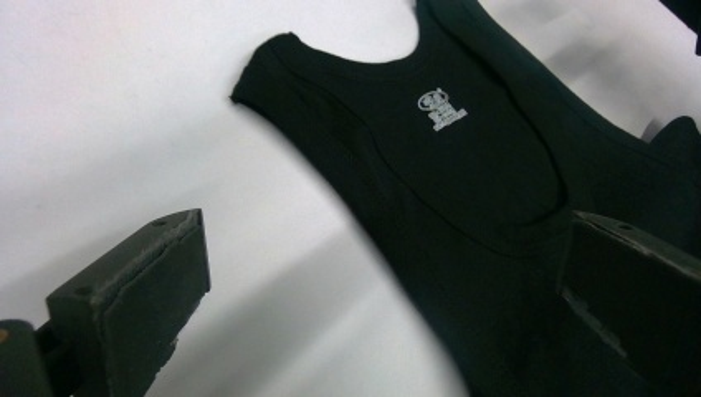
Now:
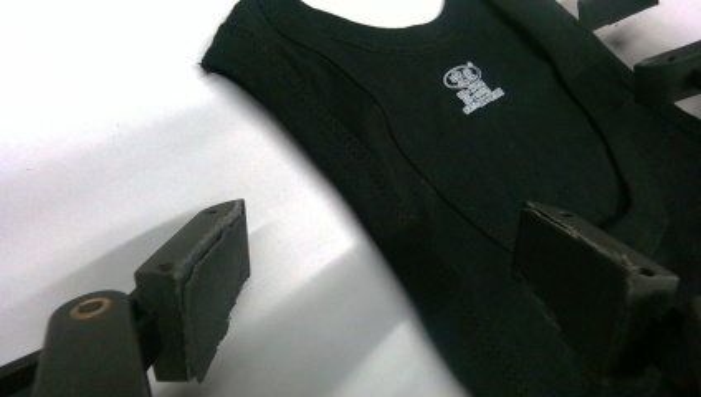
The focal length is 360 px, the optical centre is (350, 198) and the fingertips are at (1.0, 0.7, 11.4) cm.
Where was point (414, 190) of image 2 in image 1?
[395, 191]
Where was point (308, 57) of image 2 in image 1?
[312, 89]
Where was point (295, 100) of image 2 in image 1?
[303, 123]
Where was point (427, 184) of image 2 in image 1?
[405, 186]
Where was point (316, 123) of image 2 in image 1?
[319, 141]
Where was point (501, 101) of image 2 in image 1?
[464, 120]
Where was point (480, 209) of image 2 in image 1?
[446, 205]
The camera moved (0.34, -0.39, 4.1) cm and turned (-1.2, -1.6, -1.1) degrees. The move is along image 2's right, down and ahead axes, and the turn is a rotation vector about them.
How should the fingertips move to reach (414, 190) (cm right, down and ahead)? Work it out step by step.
Match in image 1: (395, 191)
Lens distortion: small
With the camera's turn undone = (395, 191) rotated by (1.2, 1.6, 1.1) degrees = (405, 184)
Disparity in x = 405 - 414 = -9 px, too small to triangulate
Estimated depth ≈ 13.3 cm
Right of the camera = (x - centre x) · depth / focal length = (414 - 350) · 13.3 / 360 = 2.4 cm
Down from the camera = (y - centre y) · depth / focal length = (190 - 198) · 13.3 / 360 = -0.3 cm
From the fingertips = (right, down, depth) - fingertips = (2.4, -0.3, 13.3) - (1.0, 0.7, 11.4) = (1.4, -1.0, 1.9) cm
Between the fingers? no
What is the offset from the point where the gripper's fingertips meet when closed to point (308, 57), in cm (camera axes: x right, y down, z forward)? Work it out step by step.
Match in image 1: (312, 89)
Lens distortion: small
With the camera's turn undone = (312, 89) rotated by (1.2, 1.6, 1.1) degrees = (324, 80)
Disparity in y = 80 - 57 = 23 px
Pixels from centre = 80 - 198 = -118 px
Depth = (focal length · move down - pixels from centre · move ahead) / disparity = (360 · (-0.39) - (-118) · 4.1) / 23 = (-140.4 - (-483.8)) / 23 = 343.4 / 23 = 14.9 cm
Right of the camera = (x - centre x) · depth / focal length = (308 - 350) · 14.9 / 360 = -1.7 cm
Down from the camera = (y - centre y) · depth / focal length = (57 - 198) · 14.9 / 360 = -5.8 cm
From the fingertips = (right, down, depth) - fingertips = (-1.7, -5.8, 14.9) - (1.0, 0.7, 11.4) = (-2.7, -6.5, 3.5) cm
Between the fingers? no
